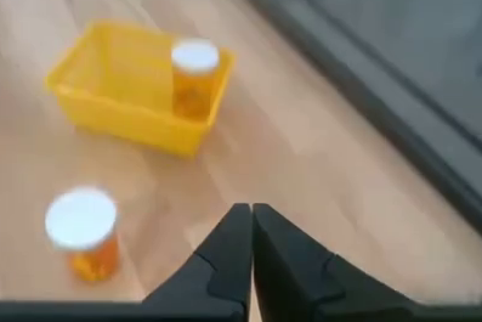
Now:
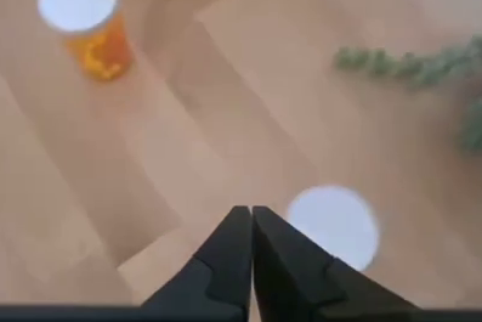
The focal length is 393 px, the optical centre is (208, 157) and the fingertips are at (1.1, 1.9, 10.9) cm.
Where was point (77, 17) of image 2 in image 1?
[76, 234]
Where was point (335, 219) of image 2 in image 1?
out of view
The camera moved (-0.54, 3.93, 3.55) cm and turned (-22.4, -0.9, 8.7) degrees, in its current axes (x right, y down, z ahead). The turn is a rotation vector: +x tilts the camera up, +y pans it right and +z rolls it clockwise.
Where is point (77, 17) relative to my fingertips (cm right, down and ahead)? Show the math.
Same point in image 1: (76, 234)
Lens distortion: small
Corrected for the turn = (76, 234) rotated by (22.4, 0.9, -8.7) degrees = (85, 98)
Parallax in y = 98 - 17 = 81 px
Pixels from centre = 98 - 157 = -59 px
Depth = (focal length · move down - pixels from centre · move ahead) / parallax = (393 · 3.93 - (-59) · 3.55) / 81 = (1544.49 - (-209.45)) / 81 = 1753.94 / 81 = 21.7 cm
Right of the camera = (x - centre x) · depth / focal length = (77 - 208) · 21.7 / 393 = -7.2 cm
Down from the camera = (y - centre y) · depth / focal length = (17 - 157) · 21.7 / 393 = -7.7 cm
Offset = (right, down, depth) - fingertips = (-7.2, -7.7, 21.7) - (1.1, 1.9, 10.9) = (-8.3, -9.6, 10.8) cm
Would the fingertips close on that exact spot? no
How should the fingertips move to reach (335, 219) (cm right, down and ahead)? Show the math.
Same point in image 1: out of view, so can't triangulate
Depth by eye ≈ 18.4 cm
Right of the camera = (x - centre x) · depth / focal length = (335 - 208) · 18.4 / 393 = 5.9 cm
Down from the camera = (y - centre y) · depth / focal length = (219 - 157) · 18.4 / 393 = 2.9 cm
Offset = (right, down, depth) - fingertips = (5.9, 2.9, 18.4) - (1.1, 1.9, 10.9) = (4.8, 1.0, 7.5) cm
Would the fingertips close on that exact spot? no
